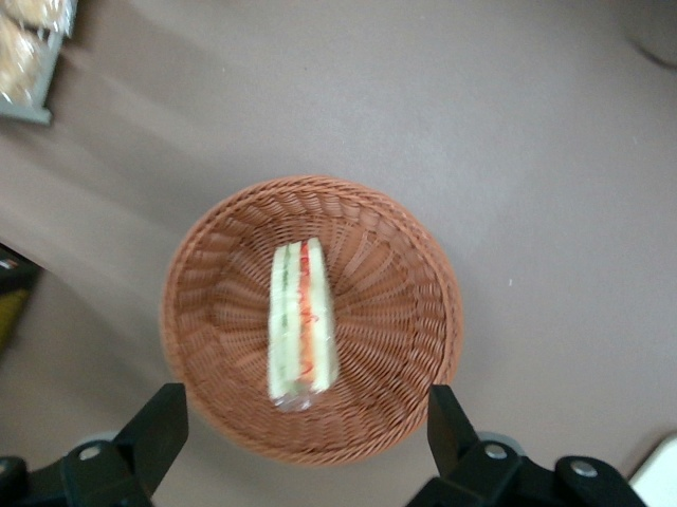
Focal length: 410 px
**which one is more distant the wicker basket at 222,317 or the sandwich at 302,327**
the wicker basket

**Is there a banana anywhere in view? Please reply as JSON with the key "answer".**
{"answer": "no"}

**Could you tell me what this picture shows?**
A wrapped sandwich sits in a round brown woven basket on a grey surface, with black gripper fingers at the bottom of the view.

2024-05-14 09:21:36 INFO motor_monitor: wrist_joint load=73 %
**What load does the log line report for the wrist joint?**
The log reports a wrist joint load of 73 %.

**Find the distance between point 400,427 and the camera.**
40.7 cm

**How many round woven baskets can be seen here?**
Just one

